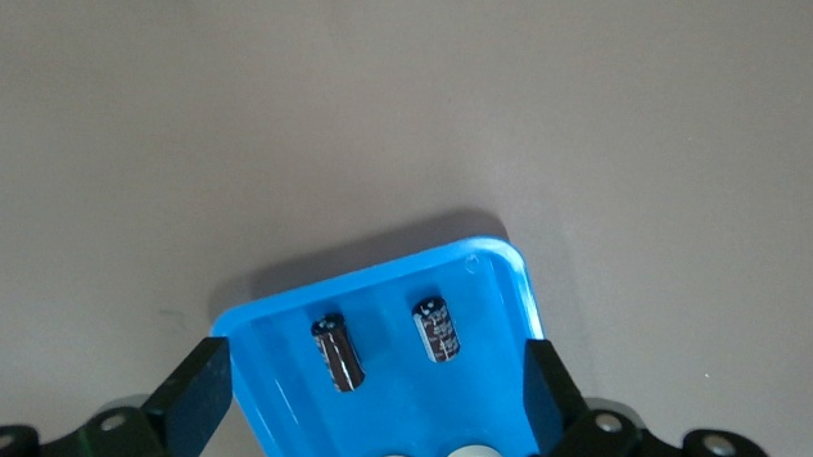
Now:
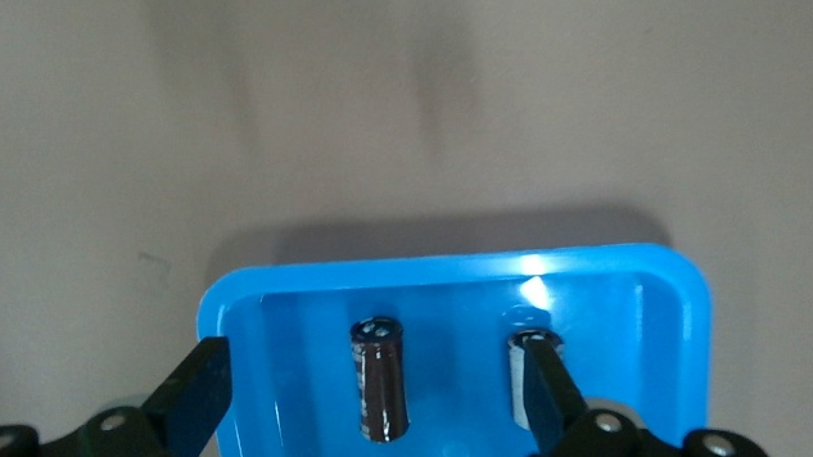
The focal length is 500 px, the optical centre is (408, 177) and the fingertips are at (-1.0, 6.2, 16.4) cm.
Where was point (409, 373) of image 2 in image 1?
[356, 344]
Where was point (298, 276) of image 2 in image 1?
[270, 304]
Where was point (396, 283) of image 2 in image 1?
[334, 293]
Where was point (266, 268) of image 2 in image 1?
[247, 304]
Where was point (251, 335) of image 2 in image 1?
[250, 350]
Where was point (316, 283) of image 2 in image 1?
[279, 308]
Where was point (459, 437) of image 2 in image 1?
[401, 375]
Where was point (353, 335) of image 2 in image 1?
[313, 331]
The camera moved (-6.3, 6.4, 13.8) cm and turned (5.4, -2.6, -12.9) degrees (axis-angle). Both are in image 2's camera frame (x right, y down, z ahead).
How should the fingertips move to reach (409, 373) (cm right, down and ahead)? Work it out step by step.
Same point in image 1: (356, 344)
Lens distortion: small
Without the rotation = (356, 344) rotated by (-5.4, 2.6, 12.9) degrees = (335, 383)
Shift in x = 335 - 409 = -74 px
Pixels from centre = 335 - 408 = -73 px
Depth = (focal length * move right - pixels from centre * move ahead) / shift = (500 * (-6.3) - (-73) * 13.8) / (-74) = (-3150 - (-1007.4)) / (-74) = -2142.6 / (-74) = 29.0 cm
Right of the camera = (x - centre x) * depth / focal length = (409 - 408) * 29.0 / 500 = 0.1 cm
Down from the camera = (y - centre y) * depth / focal length = (373 - 177) * 29.0 / 500 = 11.4 cm
Offset = (right, down, depth) - fingertips = (0.1, 11.4, 29.0) - (-1.0, 6.2, 16.4) = (1.1, 5.2, 12.6) cm
Between the fingers? no
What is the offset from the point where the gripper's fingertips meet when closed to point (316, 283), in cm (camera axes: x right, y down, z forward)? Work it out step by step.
Same point in image 1: (279, 308)
Lens distortion: small
Without the rotation = (279, 308) rotated by (-5.4, 2.6, 12.9) degrees = (268, 327)
Shift in x = 268 - 316 = -48 px
Pixels from centre = 268 - 408 = -140 px
Depth = (focal length * move right - pixels from centre * move ahead) / shift = (500 * (-6.3) - (-140) * 13.8) / (-48) = (-3150 - (-1932)) / (-48) = -1218 / (-48) = 25.4 cm
Right of the camera = (x - centre x) * depth / focal length = (316 - 408) * 25.4 / 500 = -4.7 cm
Down from the camera = (y - centre y) * depth / focal length = (283 - 177) * 25.4 / 500 = 5.4 cm
Offset = (right, down, depth) - fingertips = (-4.7, 5.4, 25.4) - (-1.0, 6.2, 16.4) = (-3.7, -0.8, 9.0) cm
Between the fingers? no
